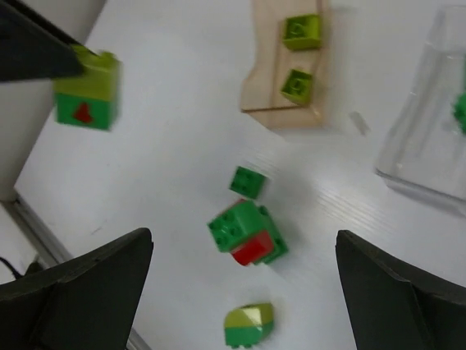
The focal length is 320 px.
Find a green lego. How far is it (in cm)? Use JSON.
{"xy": [301, 30], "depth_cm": 38.4}
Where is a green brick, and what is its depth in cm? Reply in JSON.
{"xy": [295, 89], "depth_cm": 37.6}
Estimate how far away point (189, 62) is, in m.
0.49
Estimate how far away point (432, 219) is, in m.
0.31
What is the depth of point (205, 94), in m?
0.46
